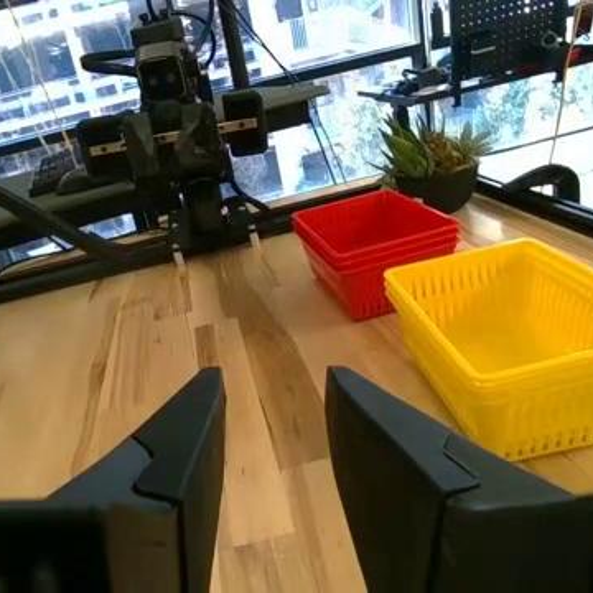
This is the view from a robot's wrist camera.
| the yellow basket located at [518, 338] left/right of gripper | Right. |
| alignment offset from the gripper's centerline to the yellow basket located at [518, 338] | Right 8.0 in; down 4.3 in. |
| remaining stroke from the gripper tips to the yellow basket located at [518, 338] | 10.3 in. |
